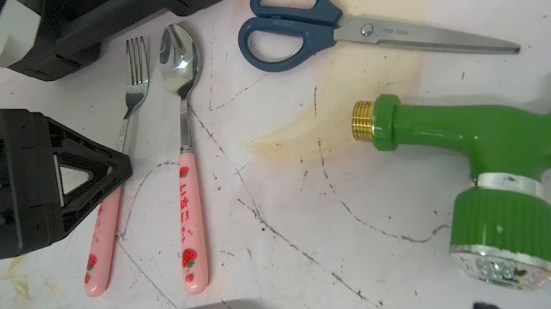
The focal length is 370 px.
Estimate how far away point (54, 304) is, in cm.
27.0
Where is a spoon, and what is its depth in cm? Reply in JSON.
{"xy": [180, 54], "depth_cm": 27.1}
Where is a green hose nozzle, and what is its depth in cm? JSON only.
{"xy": [514, 144], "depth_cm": 15.4}
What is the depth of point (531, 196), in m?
0.140
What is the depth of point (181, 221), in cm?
22.9
